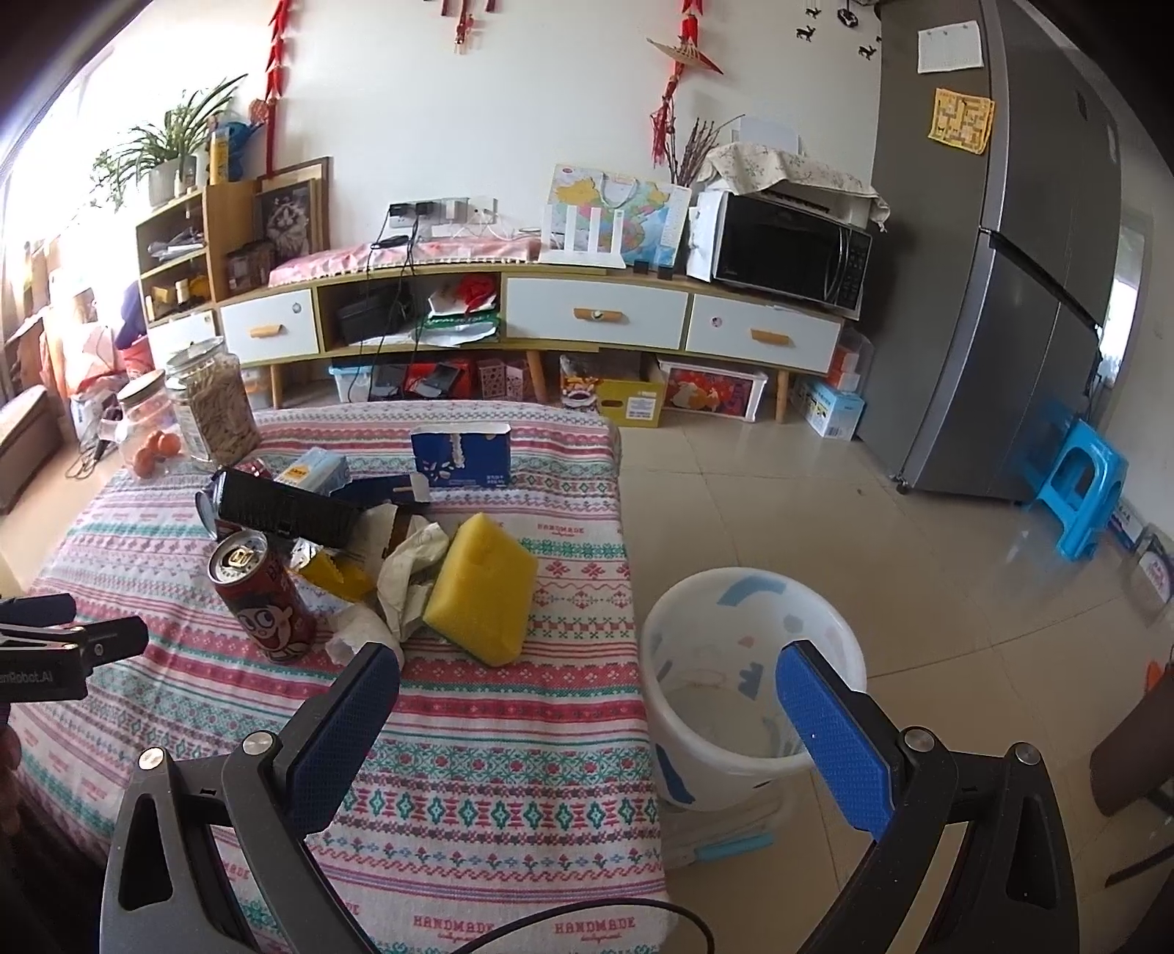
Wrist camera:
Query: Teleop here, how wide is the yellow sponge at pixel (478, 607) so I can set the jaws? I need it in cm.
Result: approx. 6.3 cm
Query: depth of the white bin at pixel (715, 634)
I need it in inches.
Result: approx. 16.7 in
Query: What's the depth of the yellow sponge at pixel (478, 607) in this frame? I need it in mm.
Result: approx. 258 mm
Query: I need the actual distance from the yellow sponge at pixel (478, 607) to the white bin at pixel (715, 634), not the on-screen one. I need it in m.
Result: approx. 0.261 m
